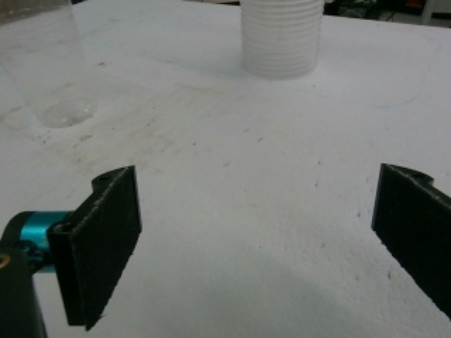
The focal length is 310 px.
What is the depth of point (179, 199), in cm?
17.0
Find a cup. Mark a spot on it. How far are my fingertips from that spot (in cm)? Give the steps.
Where the fingertips would meet: at (248, 186), depth ~ 11.2 cm
Cup: at (26, 28), depth ~ 19.0 cm
Forward = object depth - fingertip depth = 19.0 - 11.2 = 7.8 cm
Right of the fingertips ~ -13.2 cm
Down from the fingertips ~ -9.4 cm
Distance = sqrt(forward**2 + right**2 + down**2) = sqrt(7.8**2 + (-13.2)**2 + (-9.4)**2) = 18.0 cm
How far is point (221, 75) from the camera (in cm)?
28.7
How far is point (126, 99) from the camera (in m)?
0.264
